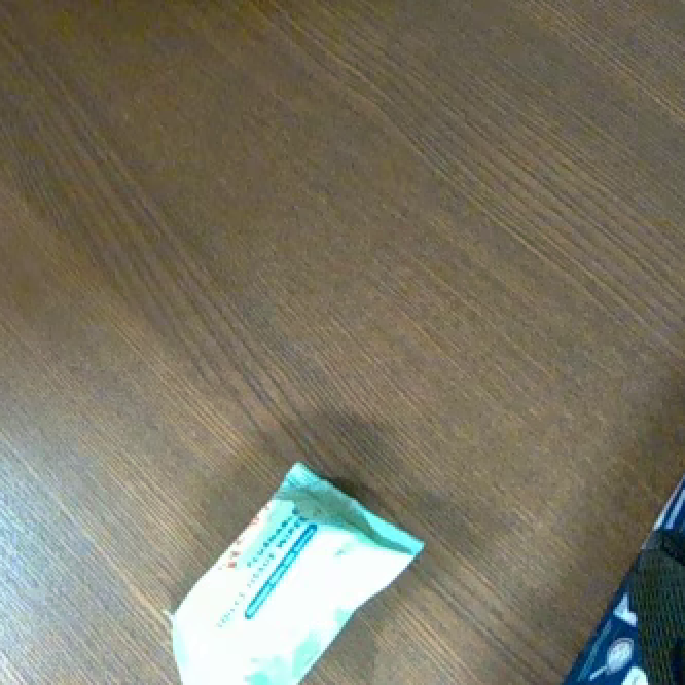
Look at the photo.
Operator: Robot, how far are your fingertips from the wipes pack at [315, 556]? Roughly is fine.
Robot: About 20cm.
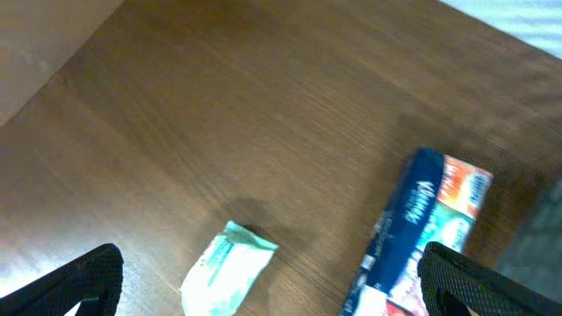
Operator: Robot, how far are your fingertips from the teal packet? Roughly is fine.
Robot: About 23cm.
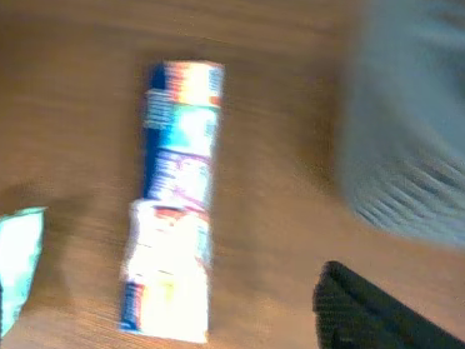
Operator: Robot, how far are your fingertips from the long Kleenex tissue multipack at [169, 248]? Roughly is fine.
Robot: About 27cm.
